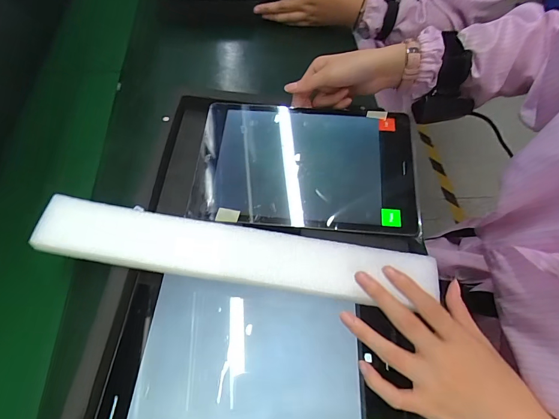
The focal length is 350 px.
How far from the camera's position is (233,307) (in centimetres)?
33.2

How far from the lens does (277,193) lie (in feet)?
1.279

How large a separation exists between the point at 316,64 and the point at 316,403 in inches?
13.99

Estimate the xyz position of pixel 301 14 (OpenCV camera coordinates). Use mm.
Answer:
(39, -339, 604)

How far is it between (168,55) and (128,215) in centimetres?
35.2

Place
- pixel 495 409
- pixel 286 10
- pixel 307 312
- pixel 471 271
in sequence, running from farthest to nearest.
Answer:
1. pixel 286 10
2. pixel 471 271
3. pixel 307 312
4. pixel 495 409

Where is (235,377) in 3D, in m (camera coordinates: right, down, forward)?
(-0.039, 0.149, 0.308)

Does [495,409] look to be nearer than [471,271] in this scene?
Yes

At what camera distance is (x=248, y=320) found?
1.082 feet

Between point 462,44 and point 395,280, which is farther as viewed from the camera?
point 462,44

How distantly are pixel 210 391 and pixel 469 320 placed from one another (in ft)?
0.762

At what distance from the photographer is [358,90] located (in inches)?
16.42

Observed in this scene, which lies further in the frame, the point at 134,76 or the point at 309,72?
the point at 134,76

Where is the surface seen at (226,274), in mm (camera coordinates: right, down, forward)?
(-48, 59, 319)

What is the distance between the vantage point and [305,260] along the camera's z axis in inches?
12.82

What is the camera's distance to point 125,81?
0.537m

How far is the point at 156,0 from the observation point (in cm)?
58.4

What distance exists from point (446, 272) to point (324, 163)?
247 mm

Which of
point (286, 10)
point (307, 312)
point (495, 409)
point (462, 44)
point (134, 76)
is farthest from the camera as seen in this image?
point (286, 10)

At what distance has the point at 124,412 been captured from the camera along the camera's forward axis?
0.289m

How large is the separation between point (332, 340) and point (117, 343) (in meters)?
0.195

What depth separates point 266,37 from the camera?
638 mm

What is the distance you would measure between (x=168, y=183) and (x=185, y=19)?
372 mm
